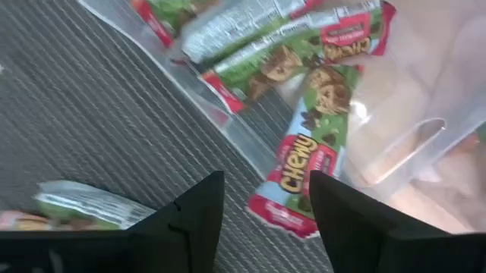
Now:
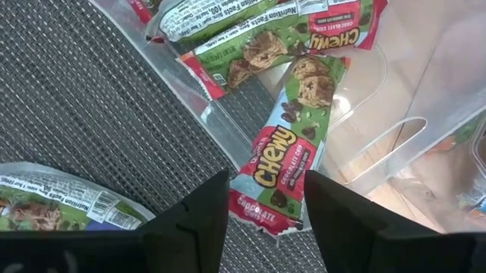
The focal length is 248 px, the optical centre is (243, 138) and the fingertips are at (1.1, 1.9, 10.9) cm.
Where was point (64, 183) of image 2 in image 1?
[99, 199]
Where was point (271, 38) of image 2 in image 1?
[286, 52]
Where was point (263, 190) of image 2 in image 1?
[289, 196]
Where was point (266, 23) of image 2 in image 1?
[280, 38]
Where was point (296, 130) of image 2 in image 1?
[316, 137]
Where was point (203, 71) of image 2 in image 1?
[224, 87]
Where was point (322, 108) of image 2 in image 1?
[340, 115]
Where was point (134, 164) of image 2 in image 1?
[161, 179]
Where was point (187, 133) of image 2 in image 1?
[210, 146]
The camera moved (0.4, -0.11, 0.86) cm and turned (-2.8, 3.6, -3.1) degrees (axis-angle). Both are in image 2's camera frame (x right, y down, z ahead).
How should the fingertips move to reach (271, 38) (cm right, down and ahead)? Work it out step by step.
In image 1: (286, 52)
Lens distortion: small
With the camera's turn undone = (286, 52) rotated by (2.8, -3.6, 3.1) degrees = (276, 41)
Shift in x = 276 - 271 = 5 px, too small to triangulate
Estimated depth ≈ 15.7 cm
Right of the camera = (x - centre x) × depth / focal length = (271 - 243) × 15.7 / 248 = 1.8 cm
Down from the camera = (y - centre y) × depth / focal length = (38 - 138) × 15.7 / 248 = -6.3 cm
Offset = (right, down, depth) - fingertips = (1.8, -6.3, 15.7) - (1.1, 1.9, 10.9) = (0.7, -8.2, 4.8) cm
Between the fingers? no
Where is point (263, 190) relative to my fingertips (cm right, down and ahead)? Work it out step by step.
In image 1: (289, 196)
Lens distortion: small
With the camera's turn undone = (289, 196) rotated by (2.8, -3.6, 3.1) degrees = (270, 185)
Shift in x = 270 - 263 = 7 px, too small to triangulate
Estimated depth ≈ 10.6 cm
Right of the camera = (x - centre x) × depth / focal length = (263 - 243) × 10.6 / 248 = 0.9 cm
Down from the camera = (y - centre y) × depth / focal length = (190 - 138) × 10.6 / 248 = 2.2 cm
Offset = (right, down, depth) - fingertips = (0.9, 2.2, 10.6) - (1.1, 1.9, 10.9) = (-0.2, 0.3, -0.3) cm
Between the fingers? yes
